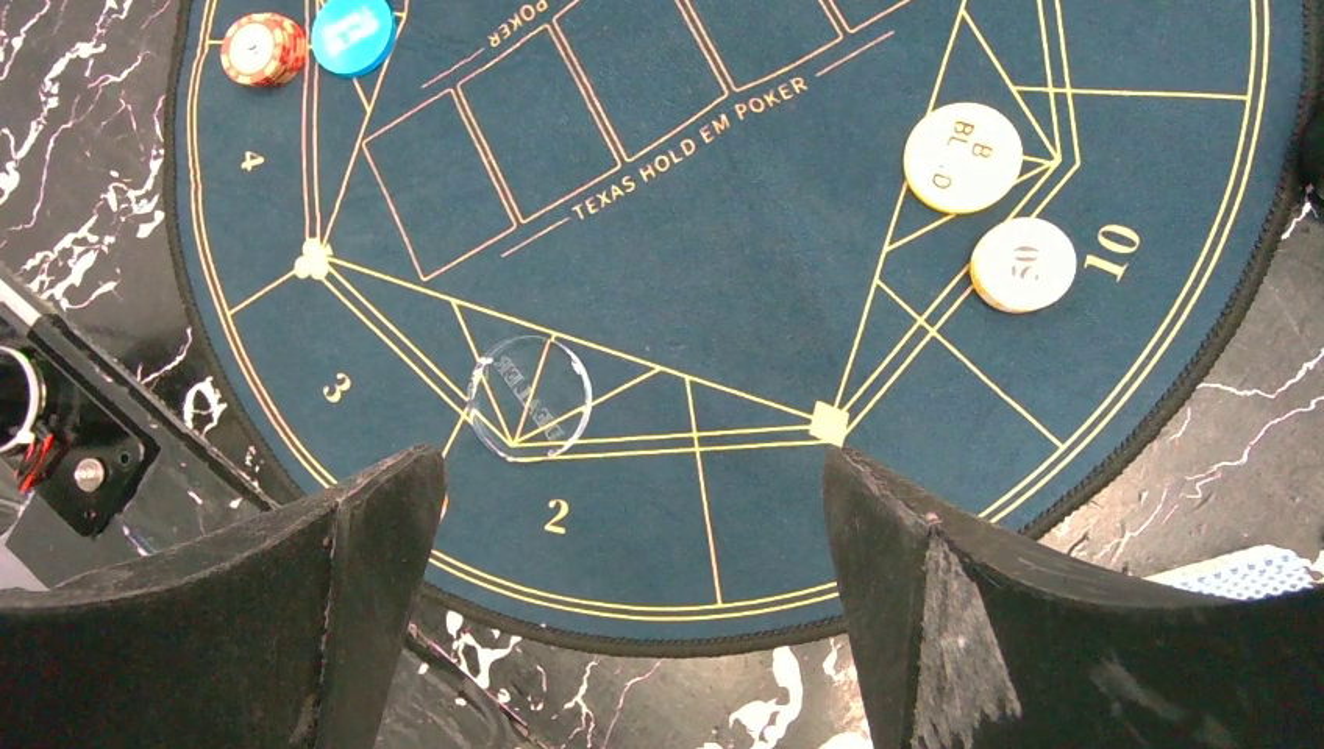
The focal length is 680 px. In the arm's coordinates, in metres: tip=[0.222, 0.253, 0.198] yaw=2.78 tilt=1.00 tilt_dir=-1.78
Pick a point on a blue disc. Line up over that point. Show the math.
Blue disc: pixel (352, 35)
Where the gripper would land: (729, 456)
Error right in the image ≈ -0.202 m
Error up in the image ≈ 0.234 m
Image right, in the arm's axes = (cos(yaw), sin(yaw)) = (cos(2.78), sin(2.78)) = (-0.935, 0.354)
Image up, in the arm's axes = (-sin(yaw), cos(yaw)) = (-0.354, -0.935)
Move = error right · image right + error up · image up = -0.202 · (-0.935, 0.354) + 0.234 · (-0.354, -0.935) = (0.106, -0.290) m
Goal = tip + move = (0.222, 0.253) + (0.106, -0.290) = (0.328, -0.037) m
Length of the move = √(0.106² + (-0.290)²) = 0.309 m
Already lined up (within 0.02 m)? 0.309 ≥ 0.02, so no
